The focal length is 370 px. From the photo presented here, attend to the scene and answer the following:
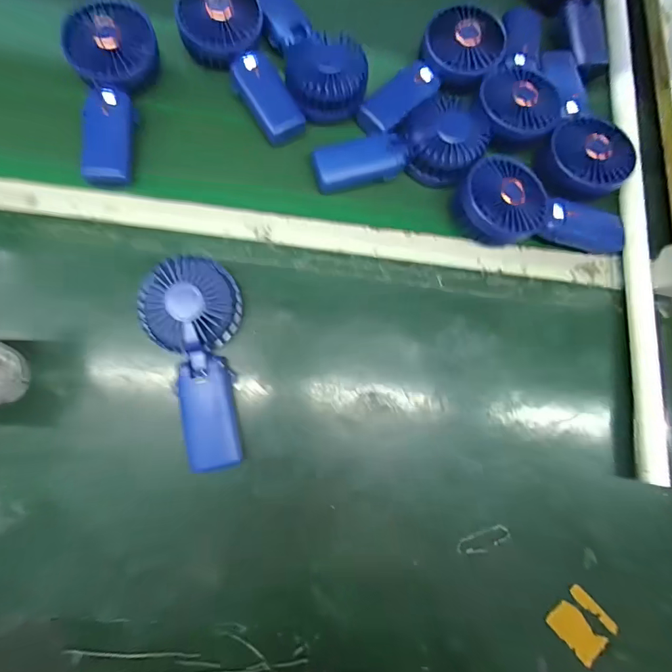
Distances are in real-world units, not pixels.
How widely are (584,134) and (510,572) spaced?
1.435 ft

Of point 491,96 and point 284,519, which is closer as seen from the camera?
point 284,519

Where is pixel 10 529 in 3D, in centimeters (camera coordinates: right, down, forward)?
(-27.3, 16.1, 29.5)

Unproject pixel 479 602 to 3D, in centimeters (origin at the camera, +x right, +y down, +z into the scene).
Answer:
(12.4, 23.5, 36.4)

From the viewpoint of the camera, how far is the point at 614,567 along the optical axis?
0.39 m

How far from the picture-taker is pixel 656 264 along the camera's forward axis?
1.326 feet

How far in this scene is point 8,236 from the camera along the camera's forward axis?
1.019 ft

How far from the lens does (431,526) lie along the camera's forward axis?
36.2cm

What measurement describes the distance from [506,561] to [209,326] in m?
0.34

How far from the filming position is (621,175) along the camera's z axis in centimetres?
40.1

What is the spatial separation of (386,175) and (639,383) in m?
0.32

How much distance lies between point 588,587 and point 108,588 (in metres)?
0.42

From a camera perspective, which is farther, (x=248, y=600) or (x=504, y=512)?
(x=504, y=512)

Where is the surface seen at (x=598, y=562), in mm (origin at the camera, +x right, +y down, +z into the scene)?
(238, 207, 388)

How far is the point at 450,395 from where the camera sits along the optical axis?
0.38m

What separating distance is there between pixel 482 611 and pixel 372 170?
16.59 inches

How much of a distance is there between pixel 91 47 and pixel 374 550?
0.54 meters

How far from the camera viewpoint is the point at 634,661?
1.248 ft

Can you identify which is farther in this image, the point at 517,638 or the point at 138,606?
the point at 517,638

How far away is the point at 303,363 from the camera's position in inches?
14.05

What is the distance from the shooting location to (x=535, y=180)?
386 mm
